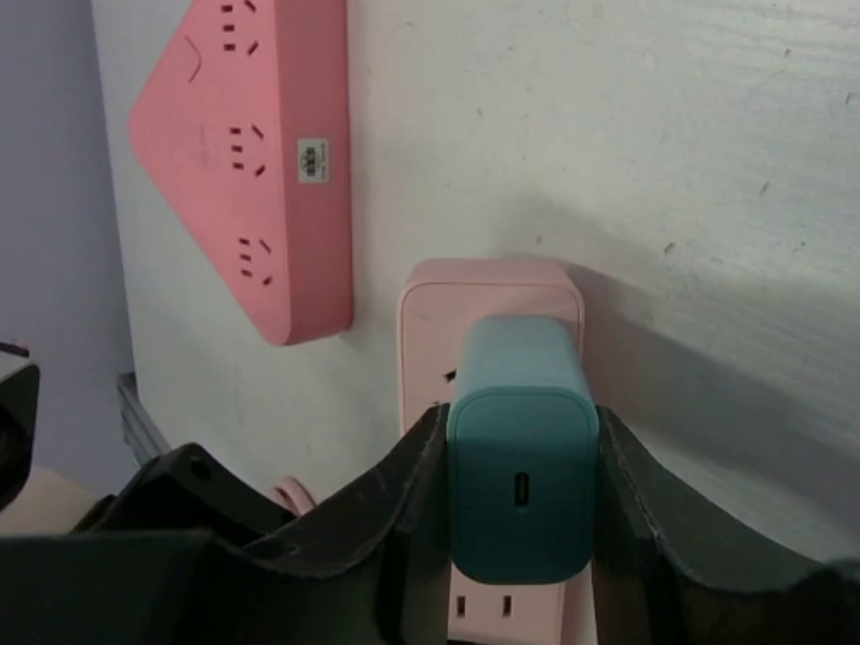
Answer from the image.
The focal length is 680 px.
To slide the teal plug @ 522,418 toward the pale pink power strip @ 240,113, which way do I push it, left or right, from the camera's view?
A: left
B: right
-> A: left
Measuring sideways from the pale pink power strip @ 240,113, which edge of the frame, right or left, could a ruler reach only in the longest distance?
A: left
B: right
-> B: right
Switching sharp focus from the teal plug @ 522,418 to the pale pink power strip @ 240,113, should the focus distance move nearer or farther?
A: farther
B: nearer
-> A: farther
